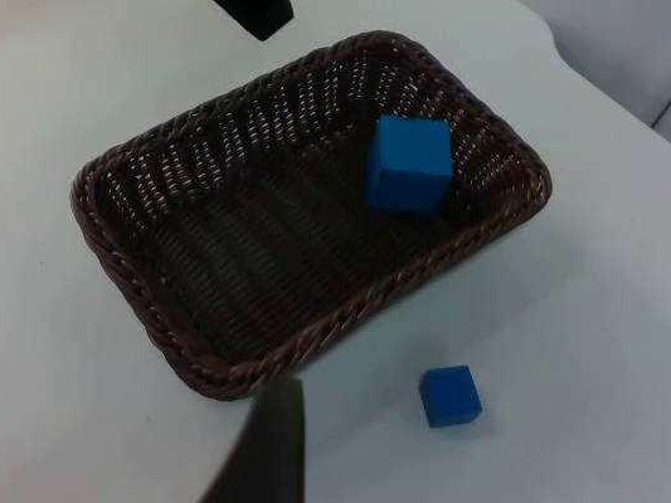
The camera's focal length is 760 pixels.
In the real world, how wide is the blue cube at (409, 179) in centimeters? 6 cm
Could a parallel gripper set to 7 cm close around the small blue block at (448, 392)? yes
closer to camera: the basket or the small blue block at (448, 392)? the small blue block
How far off is the blue cube at (409, 179) from whoever took this picture in centimeters? 53 cm
